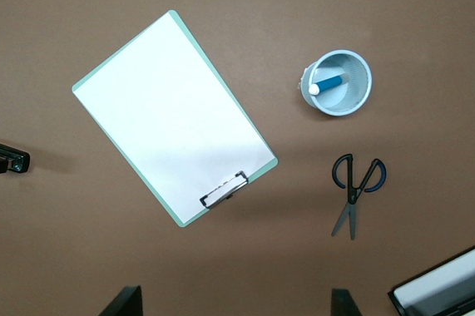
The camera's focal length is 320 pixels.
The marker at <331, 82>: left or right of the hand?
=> Going by the photo, right.
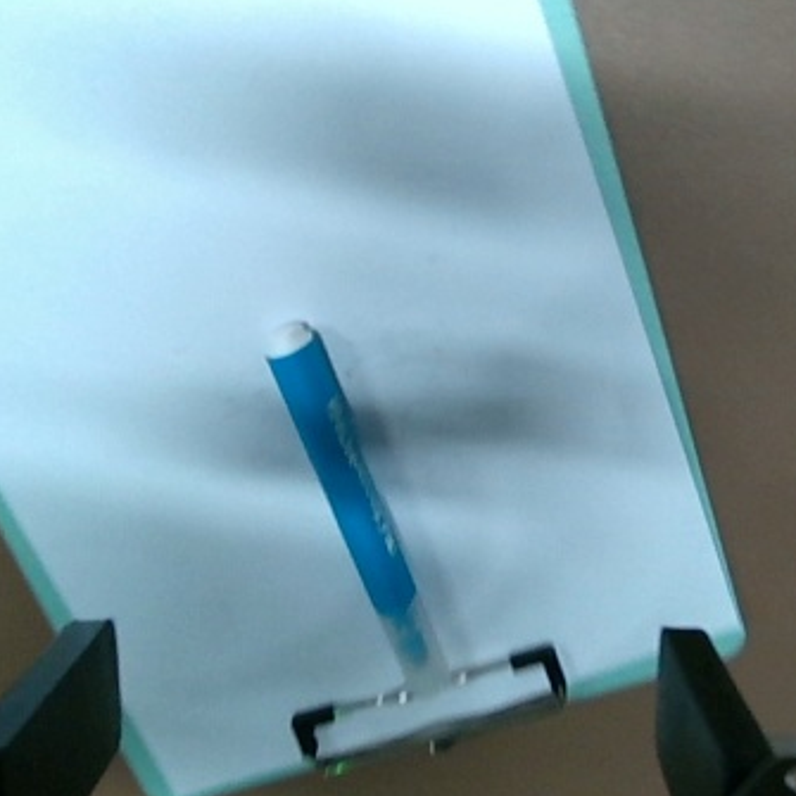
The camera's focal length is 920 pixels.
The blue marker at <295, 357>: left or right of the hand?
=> Going by the photo, left.
